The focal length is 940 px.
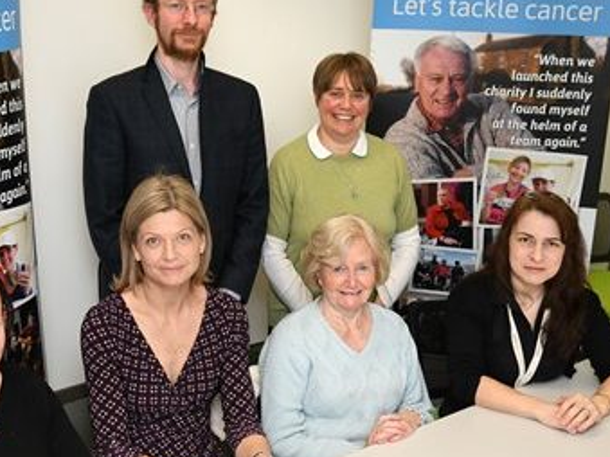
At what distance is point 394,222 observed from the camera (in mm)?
3522

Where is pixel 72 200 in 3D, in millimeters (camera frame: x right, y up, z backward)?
(-926, 111, -3704)

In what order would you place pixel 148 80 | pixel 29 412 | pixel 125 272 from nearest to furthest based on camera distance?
1. pixel 29 412
2. pixel 125 272
3. pixel 148 80

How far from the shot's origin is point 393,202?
11.4 ft

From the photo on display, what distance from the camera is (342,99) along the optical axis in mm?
3305

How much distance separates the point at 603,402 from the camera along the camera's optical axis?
8.60 ft

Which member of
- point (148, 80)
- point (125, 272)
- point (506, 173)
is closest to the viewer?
point (125, 272)

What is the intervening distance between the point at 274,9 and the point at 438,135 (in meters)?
0.91

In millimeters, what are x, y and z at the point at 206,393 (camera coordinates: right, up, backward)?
(-262, -435, -2480)

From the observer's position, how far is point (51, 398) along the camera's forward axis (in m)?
2.15

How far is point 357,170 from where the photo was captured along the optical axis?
135 inches

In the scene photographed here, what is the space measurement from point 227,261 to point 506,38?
1.71 metres

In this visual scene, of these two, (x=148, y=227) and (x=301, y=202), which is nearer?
(x=148, y=227)

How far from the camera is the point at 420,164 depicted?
13.8 ft

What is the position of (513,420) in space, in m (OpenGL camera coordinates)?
(0.56, -0.52, -2.59)

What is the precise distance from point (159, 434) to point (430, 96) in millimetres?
2272

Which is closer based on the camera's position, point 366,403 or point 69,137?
point 366,403

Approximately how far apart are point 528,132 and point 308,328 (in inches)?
84.0

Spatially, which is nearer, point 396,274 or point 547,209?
point 547,209

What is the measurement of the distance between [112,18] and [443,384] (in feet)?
6.18

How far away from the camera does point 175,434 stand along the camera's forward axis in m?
2.44

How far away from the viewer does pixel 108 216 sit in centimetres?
314

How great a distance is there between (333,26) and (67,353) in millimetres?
1921
